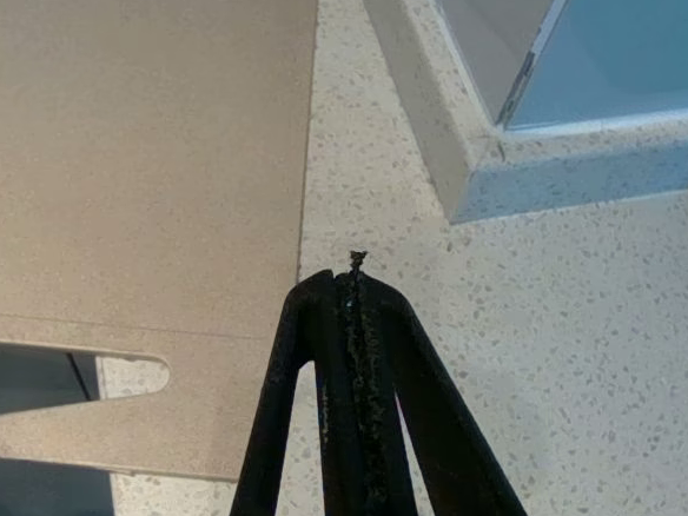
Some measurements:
The vector from the surface at [630, 212] to the surface at [656, 515] has a length of 15.6 centimeters.
The distance between the lens and the surface at [262, 256] is 33.6 centimeters.
The surface at [28, 72] is at a depth of 37.3 centimeters.
Measured from the camera, the closer of the surface at [674, 434] and the surface at [630, 212] is the surface at [674, 434].
Comparing the surface at [674, 144] with the surface at [656, 515], the object at greater depth is the surface at [674, 144].
